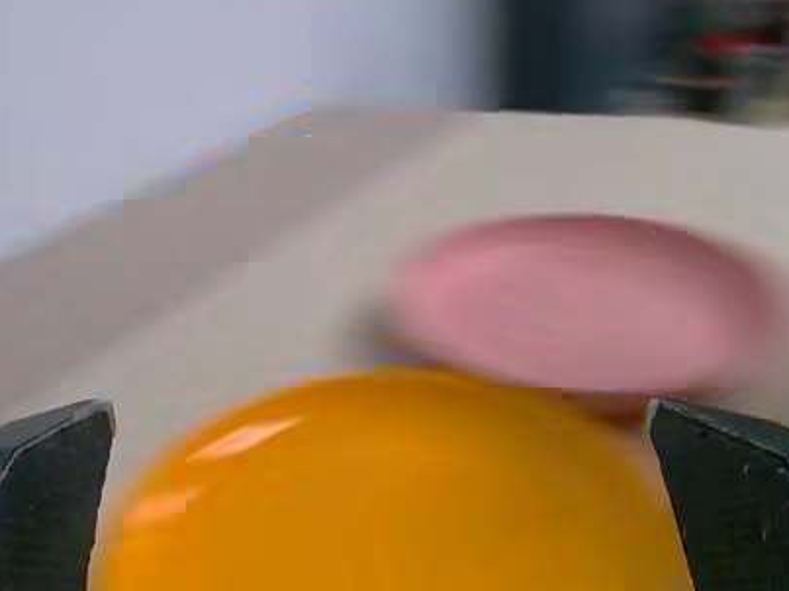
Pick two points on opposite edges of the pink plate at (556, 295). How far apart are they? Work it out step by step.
Actual size: about 18.4 cm
Opposite edges: (415, 260), (768, 350)
Size in pixels = sqrt((768 - 415)^2 + (350 - 260)^2) = 364 px
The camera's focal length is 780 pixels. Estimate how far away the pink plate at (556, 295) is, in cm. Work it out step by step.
Depth = focal length * actual size / size in pixels = 780 * 18.4 / 364 = 39.4 cm
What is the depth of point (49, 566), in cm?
7.9
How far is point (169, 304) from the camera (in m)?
0.485
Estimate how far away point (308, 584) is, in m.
0.265
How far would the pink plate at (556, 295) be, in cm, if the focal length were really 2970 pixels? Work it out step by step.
Depth = focal length * actual size / size in pixels = 2970 * 18.4 / 364 = 150.1 cm
